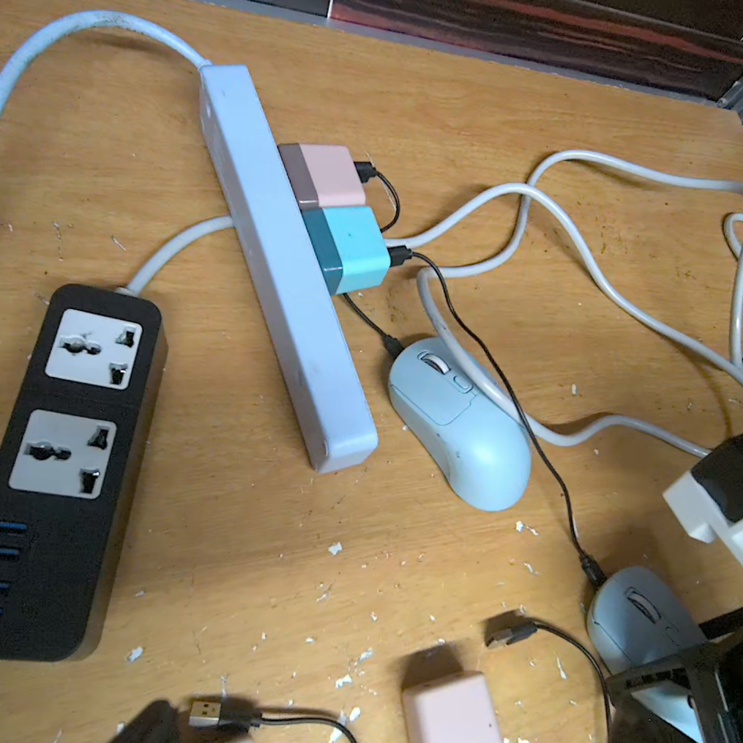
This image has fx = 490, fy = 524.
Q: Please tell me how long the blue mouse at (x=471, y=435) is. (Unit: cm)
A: 10.6 centimetres.
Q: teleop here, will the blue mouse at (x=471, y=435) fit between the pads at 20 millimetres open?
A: Nope.
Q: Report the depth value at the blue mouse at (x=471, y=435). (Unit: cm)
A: 27.8 centimetres.
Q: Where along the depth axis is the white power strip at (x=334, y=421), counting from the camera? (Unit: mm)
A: 239 millimetres.
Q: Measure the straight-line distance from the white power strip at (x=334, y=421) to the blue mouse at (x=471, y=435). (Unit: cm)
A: 8.3 centimetres.
